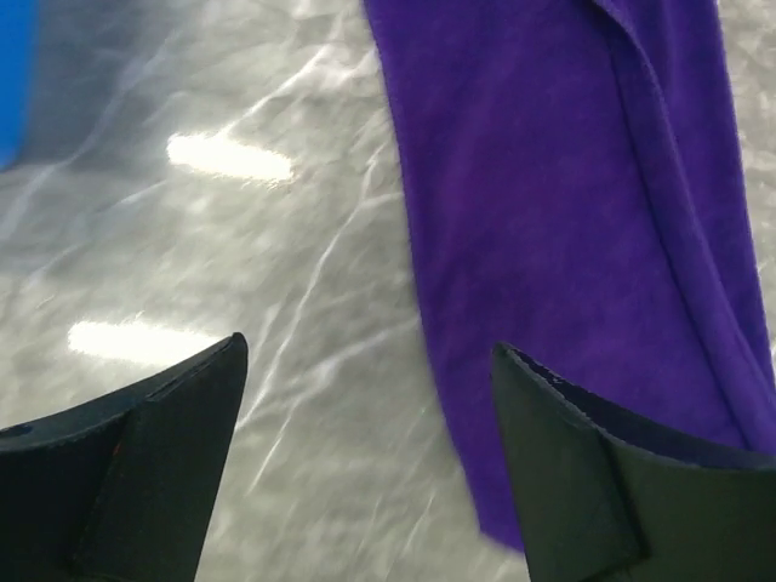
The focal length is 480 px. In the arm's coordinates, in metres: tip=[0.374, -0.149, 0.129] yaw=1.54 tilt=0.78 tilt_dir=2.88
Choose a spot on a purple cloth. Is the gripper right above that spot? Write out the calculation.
Purple cloth: at (580, 235)
Spot straight below the gripper: (330, 300)
Offset right in the picture ≈ 0.144 m
Offset up in the picture ≈ 0.036 m
Picture right, in the arm's axes = (cos(yaw), sin(yaw)) = (cos(1.54), sin(1.54)) = (0.031, 1.000)
Picture up, in the arm's axes = (-sin(yaw), cos(yaw)) = (-1.000, 0.031)
Move = offset right * picture right + offset up * picture up = 0.144 * (0.031, 1.000) + 0.036 * (-1.000, 0.031) = (-0.032, 0.145) m
New position = tip + move = (0.374, -0.149) + (-0.032, 0.145) = (0.342, -0.004) m
Distance to move = sqrt((-0.032)^2 + 0.145^2) = 0.148 m
Lined up (within 0.02 m)? 0.148 >= 0.02, so no
